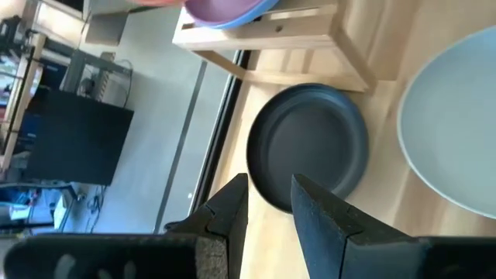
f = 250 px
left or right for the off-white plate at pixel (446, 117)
Right.

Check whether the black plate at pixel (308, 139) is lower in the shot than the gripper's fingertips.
No.

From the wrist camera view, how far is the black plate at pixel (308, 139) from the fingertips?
11.4 in.

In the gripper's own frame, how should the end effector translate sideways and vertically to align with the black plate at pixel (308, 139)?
Right: 3.1 in, down: 2.9 in.

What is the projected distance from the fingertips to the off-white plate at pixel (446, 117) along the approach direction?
7.2 in.

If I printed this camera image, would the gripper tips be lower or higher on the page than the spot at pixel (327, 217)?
Higher.

